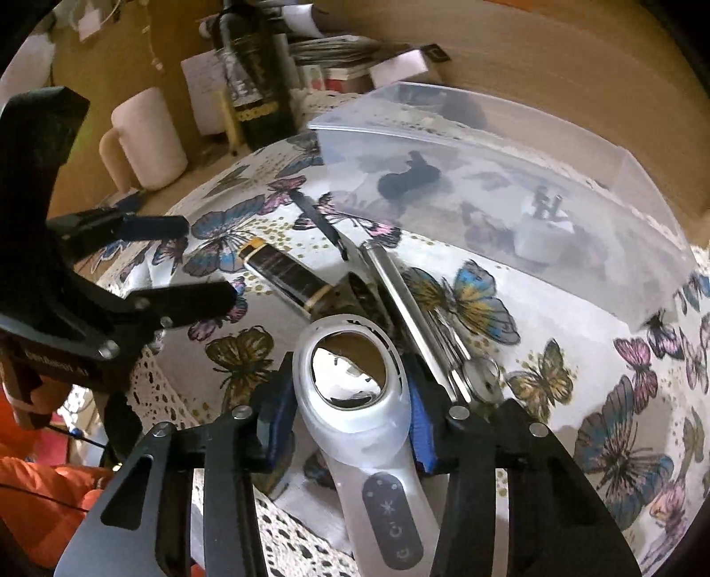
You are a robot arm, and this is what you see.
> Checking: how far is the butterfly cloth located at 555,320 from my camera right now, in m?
0.127 m or so.
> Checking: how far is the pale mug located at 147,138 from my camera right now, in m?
0.248 m or so.
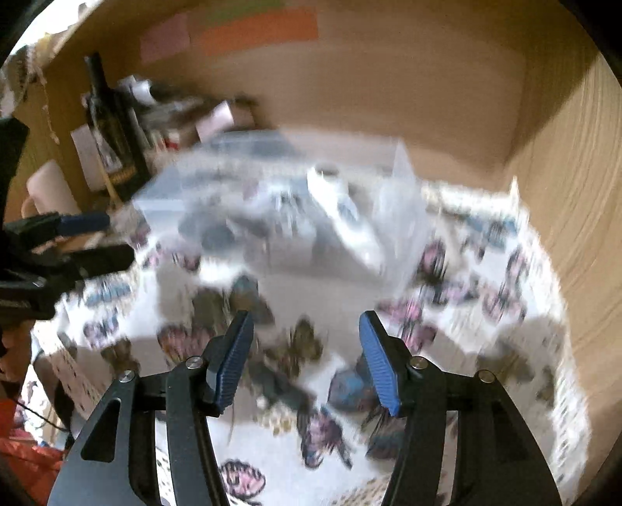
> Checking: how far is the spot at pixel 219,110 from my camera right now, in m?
0.296 m or so.
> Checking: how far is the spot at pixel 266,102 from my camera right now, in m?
0.336 m or so.
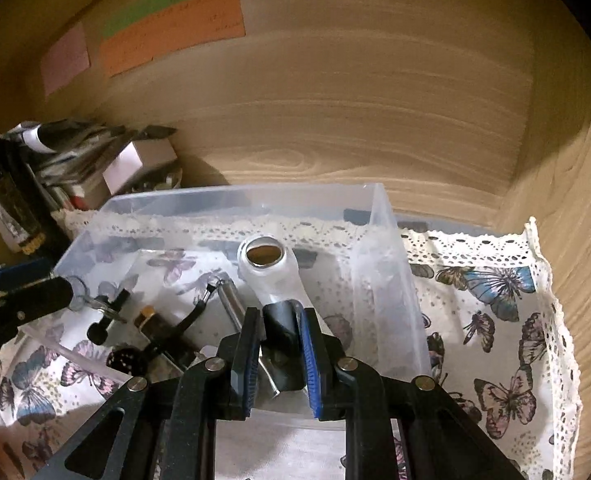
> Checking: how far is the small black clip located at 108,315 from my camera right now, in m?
0.171 m or so.
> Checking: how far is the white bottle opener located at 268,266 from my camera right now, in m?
0.174 m or so.
